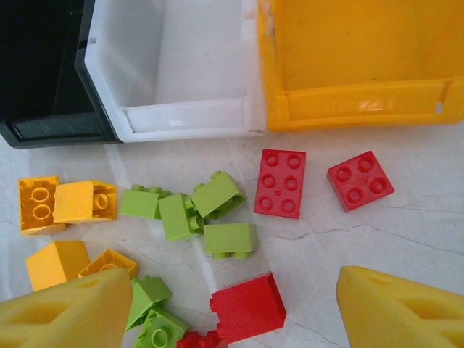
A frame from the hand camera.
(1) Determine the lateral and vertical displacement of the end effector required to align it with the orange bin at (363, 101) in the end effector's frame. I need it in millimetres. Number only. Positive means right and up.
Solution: (84, 35)
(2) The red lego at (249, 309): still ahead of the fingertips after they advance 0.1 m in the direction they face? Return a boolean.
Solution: false
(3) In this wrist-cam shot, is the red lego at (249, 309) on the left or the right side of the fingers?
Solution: right
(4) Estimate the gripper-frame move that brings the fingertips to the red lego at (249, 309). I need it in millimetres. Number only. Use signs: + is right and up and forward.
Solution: (11, -82, 55)
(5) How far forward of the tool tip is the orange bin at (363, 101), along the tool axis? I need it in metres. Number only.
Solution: 0.114
